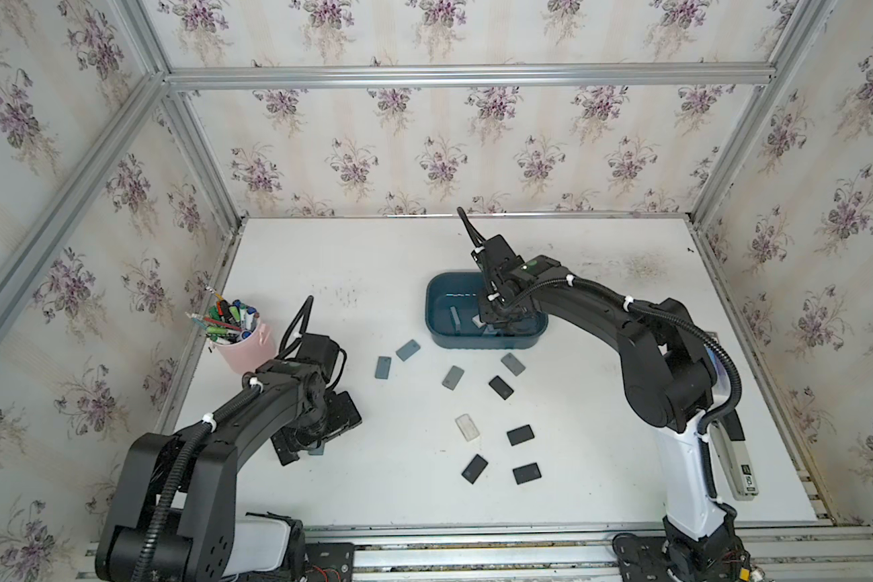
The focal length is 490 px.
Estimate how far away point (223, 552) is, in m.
0.46
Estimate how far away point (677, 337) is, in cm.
59.3
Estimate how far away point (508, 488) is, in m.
0.82
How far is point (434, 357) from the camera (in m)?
0.97
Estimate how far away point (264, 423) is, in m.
0.55
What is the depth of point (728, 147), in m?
1.10
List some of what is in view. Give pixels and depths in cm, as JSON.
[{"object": "white eraser", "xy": [469, 431], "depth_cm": 87.2}, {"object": "grey eraser", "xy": [454, 373], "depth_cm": 94.9}, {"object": "grey eraser by box", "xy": [516, 367], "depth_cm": 96.2}, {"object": "aluminium frame horizontal rail", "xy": [396, 76], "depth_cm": 97.1}]
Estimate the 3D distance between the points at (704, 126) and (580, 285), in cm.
65.5
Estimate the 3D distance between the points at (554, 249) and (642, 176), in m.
0.28
